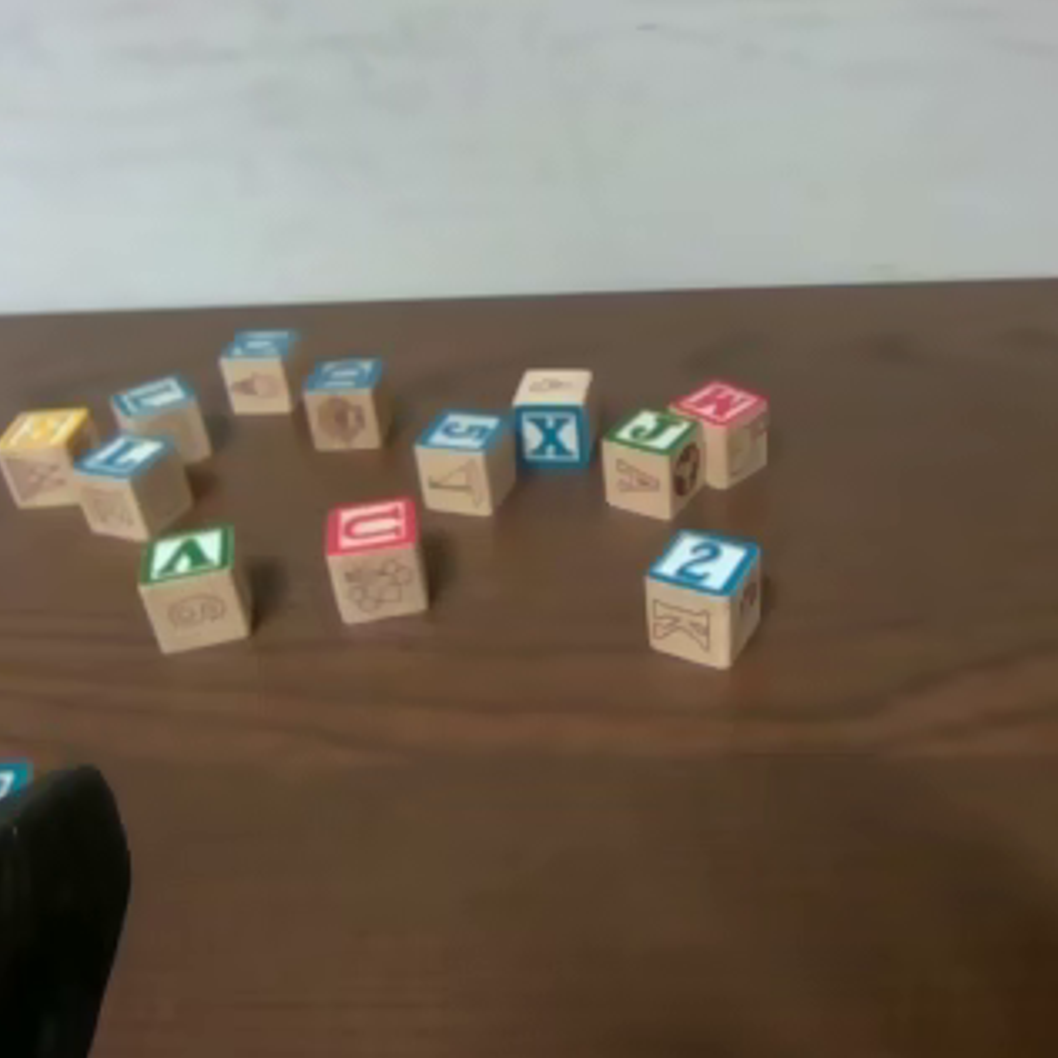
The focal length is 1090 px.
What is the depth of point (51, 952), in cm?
8.1
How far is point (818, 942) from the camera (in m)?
0.268
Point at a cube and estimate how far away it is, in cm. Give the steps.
Pixel: (704, 577)
Edges: (704, 534), (704, 664)
Apparent span = 664 − 534 = 130 px
True span ≈ 4.2 cm
Depth = focal length × true span ÷ apparent span = 1090 × 4.2 ÷ 130 = 35.2 cm
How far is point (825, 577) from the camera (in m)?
0.391
